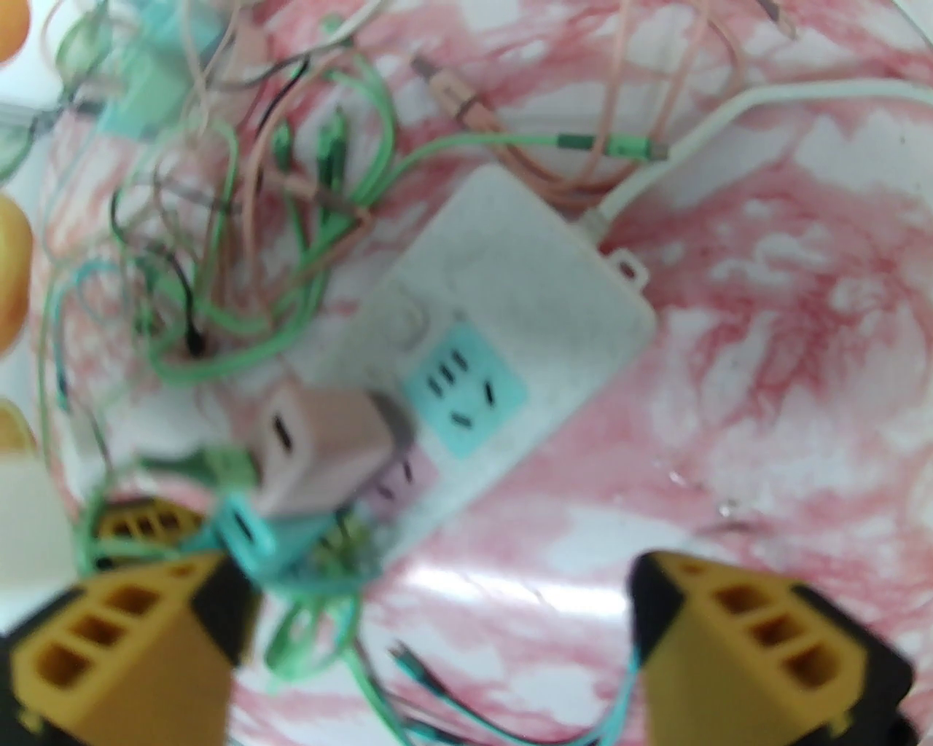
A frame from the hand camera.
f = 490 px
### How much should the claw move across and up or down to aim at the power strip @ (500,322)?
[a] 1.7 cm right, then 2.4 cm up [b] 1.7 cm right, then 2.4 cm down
a

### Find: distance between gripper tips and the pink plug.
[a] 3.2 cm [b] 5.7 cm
b

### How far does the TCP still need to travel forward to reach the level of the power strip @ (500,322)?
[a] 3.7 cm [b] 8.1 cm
b

